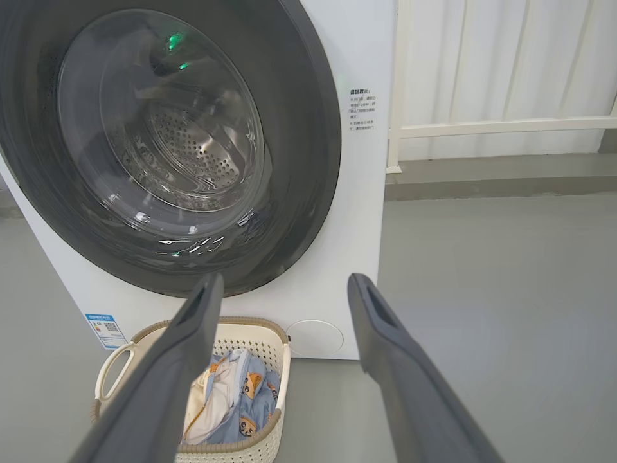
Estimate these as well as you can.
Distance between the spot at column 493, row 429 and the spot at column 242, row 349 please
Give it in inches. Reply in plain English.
Taking depth into account, the spot at column 493, row 429 and the spot at column 242, row 349 are 16.0 inches apart.

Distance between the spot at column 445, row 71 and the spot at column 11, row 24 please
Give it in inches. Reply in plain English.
Taking depth into account, the spot at column 445, row 71 and the spot at column 11, row 24 are 45.3 inches apart.

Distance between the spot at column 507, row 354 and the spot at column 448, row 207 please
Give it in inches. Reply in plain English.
Taking depth into account, the spot at column 507, row 354 and the spot at column 448, row 207 are 23.4 inches apart.

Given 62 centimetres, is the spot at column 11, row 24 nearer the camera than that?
Yes.

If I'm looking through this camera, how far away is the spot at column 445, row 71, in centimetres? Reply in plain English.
In this image, the depth of the spot at column 445, row 71 is roughly 109.9 centimetres.

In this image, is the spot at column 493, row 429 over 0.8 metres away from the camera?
No.

